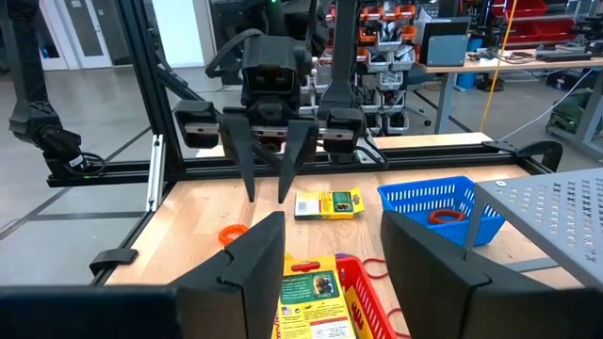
How long is the yellow crayon box seen at (x=318, y=205), as best you can tell?
Roughly 4.6in.

Which is closest to the camera between the blue basket seen at (x=419, y=197) and the red basket seen at (x=352, y=274)?
The red basket.

Can you estimate how far the red basket seen at (x=352, y=274) is from the yellow crayon box seen at (x=318, y=205)?
Roughly 7.7in.

I'd like the distance from the camera to the yellow crayon box seen at (x=318, y=205).
Roughly 20.7in.

